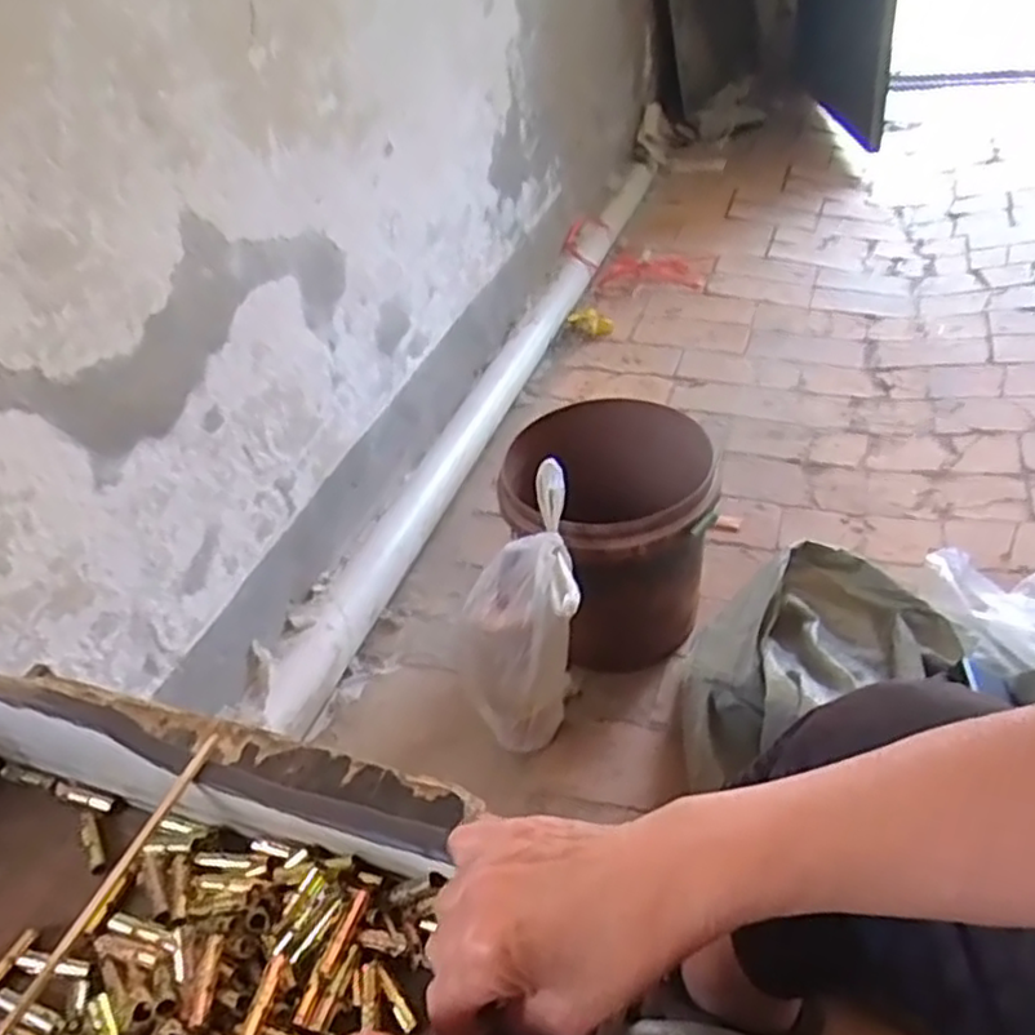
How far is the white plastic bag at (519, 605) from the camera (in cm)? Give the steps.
Edges: (547, 457), (514, 752)
Physical size ≈ 33.0 cm
Size in pixels = sqrt((547 - 514)^2 + (752 - 457)^2) = 297 px
Focal length ≈ 840 px
Distance from the camera = focal length * physical size / size in pixels = 840 * 33.0 / 297 = 93.3 cm
